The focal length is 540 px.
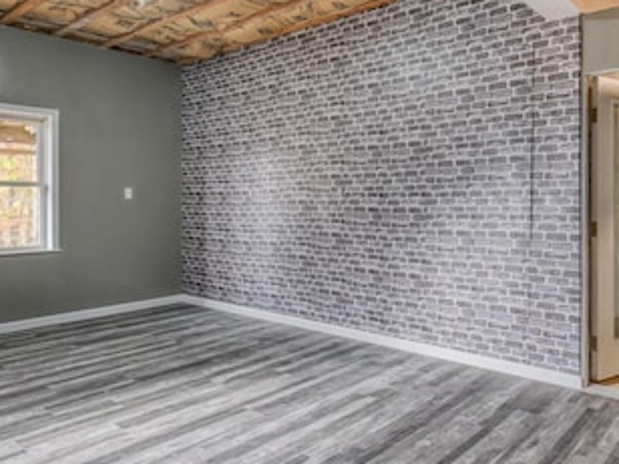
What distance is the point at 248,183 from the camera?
6.36m

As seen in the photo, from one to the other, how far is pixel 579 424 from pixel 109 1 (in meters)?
5.03

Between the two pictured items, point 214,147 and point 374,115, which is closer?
point 374,115

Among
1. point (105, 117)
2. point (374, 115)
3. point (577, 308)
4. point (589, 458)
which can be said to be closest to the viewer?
point (589, 458)

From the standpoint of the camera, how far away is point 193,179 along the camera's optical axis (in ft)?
23.2

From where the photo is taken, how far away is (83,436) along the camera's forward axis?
10.4 feet

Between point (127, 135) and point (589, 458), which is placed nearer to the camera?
point (589, 458)

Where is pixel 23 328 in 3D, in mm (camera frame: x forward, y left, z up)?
(5723, 3000, -1001)

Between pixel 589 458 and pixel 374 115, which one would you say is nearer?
pixel 589 458

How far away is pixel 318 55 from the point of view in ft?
18.2

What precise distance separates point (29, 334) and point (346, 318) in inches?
127

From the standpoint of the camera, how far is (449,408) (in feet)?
11.7

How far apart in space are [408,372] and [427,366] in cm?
23

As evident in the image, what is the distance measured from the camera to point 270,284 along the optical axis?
618 cm

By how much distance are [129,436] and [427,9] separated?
4069 millimetres

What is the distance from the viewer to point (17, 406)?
143 inches

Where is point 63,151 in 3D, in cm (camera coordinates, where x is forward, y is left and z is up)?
(604, 275, 91)

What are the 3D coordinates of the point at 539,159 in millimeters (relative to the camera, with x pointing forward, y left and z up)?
(4111, -1767, 561)

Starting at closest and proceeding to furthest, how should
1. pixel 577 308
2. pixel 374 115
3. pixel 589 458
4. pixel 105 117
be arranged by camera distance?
1. pixel 589 458
2. pixel 577 308
3. pixel 374 115
4. pixel 105 117

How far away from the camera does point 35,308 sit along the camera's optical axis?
19.2 feet

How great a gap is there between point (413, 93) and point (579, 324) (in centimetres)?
236

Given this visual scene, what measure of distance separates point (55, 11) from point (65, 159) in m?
1.63

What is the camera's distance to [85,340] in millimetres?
5280
